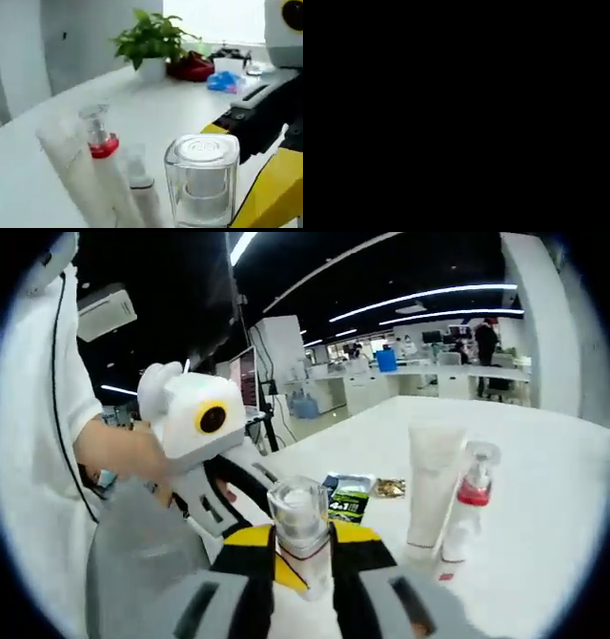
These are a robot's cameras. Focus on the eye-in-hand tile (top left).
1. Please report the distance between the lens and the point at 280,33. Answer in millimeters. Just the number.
118
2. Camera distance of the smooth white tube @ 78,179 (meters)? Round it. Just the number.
0.18
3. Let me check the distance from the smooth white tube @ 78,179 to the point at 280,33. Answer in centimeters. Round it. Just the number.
21
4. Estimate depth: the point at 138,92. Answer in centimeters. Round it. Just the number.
89
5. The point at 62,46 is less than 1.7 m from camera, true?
no
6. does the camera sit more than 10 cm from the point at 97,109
yes
